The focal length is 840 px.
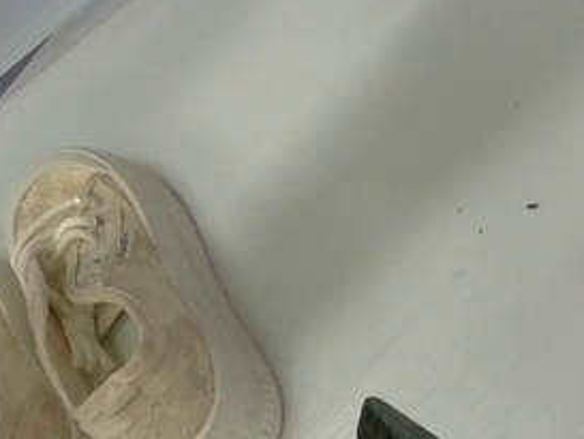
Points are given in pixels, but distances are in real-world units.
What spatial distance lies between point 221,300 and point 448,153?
130 millimetres

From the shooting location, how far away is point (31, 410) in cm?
38.6

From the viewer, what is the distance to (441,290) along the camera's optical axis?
376 mm

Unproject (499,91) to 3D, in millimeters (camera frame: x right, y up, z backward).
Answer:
(94, 58, -407)

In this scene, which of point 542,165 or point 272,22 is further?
point 272,22

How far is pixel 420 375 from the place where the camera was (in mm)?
362

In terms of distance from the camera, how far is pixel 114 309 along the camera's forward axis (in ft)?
1.329

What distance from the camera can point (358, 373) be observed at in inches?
14.87

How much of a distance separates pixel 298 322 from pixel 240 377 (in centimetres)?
4.8

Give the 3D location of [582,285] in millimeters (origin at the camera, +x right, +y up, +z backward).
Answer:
(113, -27, -344)

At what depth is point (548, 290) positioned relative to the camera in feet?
1.150

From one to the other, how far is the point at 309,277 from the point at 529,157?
11.3 centimetres

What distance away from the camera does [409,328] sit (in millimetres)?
375

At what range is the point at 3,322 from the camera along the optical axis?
0.450 metres

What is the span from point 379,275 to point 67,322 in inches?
5.92

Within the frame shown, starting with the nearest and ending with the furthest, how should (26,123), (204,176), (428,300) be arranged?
(428,300)
(204,176)
(26,123)

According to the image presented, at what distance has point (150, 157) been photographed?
52.4cm

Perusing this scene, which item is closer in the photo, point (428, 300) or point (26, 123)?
point (428, 300)

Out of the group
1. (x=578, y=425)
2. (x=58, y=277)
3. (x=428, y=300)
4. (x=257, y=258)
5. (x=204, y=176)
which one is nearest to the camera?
(x=578, y=425)

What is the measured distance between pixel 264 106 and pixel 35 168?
0.465ft

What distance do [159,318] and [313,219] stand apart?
103mm

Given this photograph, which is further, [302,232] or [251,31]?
[251,31]

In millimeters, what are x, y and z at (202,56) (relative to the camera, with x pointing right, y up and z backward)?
(-58, 102, -540)
